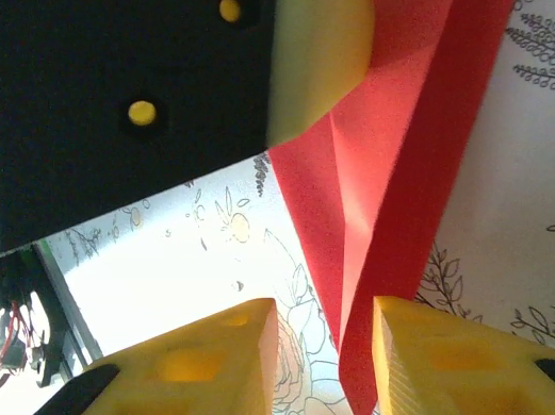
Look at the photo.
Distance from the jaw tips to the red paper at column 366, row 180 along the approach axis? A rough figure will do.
~0.02 meters

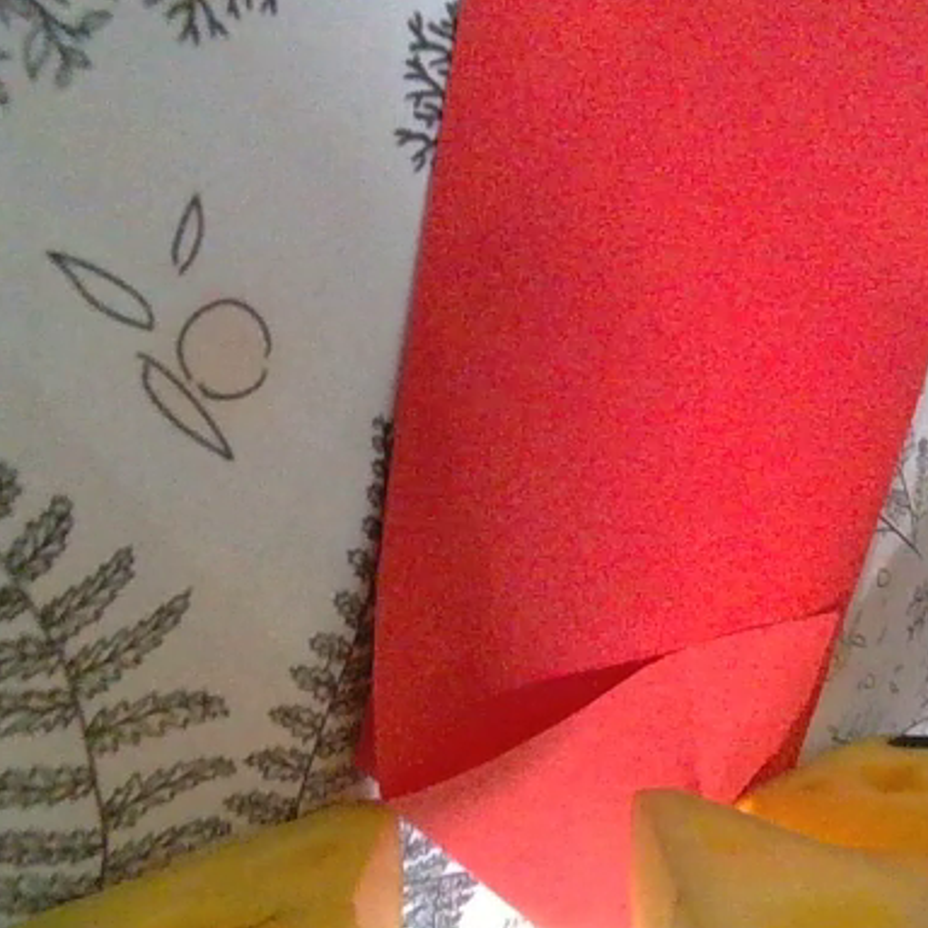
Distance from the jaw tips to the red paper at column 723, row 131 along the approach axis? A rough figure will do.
~0.03 meters

